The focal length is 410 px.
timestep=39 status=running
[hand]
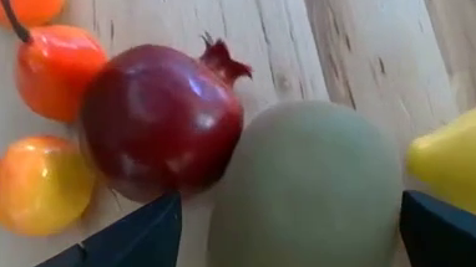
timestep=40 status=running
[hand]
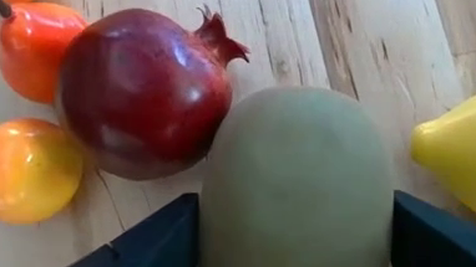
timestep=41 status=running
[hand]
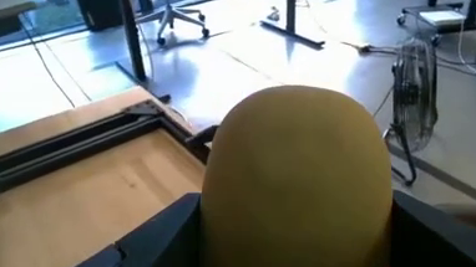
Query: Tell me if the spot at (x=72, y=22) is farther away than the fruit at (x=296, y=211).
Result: yes
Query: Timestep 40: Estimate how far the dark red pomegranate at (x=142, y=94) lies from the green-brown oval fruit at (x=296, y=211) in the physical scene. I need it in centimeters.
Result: ~5 centimetres
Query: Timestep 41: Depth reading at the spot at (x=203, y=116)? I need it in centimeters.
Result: ~243 centimetres
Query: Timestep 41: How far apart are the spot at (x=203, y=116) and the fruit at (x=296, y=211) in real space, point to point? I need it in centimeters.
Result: ~236 centimetres
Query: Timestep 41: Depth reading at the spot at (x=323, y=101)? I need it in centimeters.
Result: ~9 centimetres
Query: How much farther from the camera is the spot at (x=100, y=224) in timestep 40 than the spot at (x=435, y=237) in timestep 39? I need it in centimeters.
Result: 5 centimetres
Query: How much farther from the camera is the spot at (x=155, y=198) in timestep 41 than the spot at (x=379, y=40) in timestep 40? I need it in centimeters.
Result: 46 centimetres
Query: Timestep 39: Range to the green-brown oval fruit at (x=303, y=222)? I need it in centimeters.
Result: ~10 centimetres
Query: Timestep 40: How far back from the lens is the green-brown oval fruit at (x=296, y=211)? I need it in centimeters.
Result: ~8 centimetres
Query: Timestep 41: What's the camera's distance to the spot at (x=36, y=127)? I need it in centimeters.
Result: ~76 centimetres
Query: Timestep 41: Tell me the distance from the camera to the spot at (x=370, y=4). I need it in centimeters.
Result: ~411 centimetres
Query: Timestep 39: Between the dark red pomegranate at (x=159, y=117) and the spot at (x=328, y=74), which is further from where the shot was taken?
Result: the spot at (x=328, y=74)
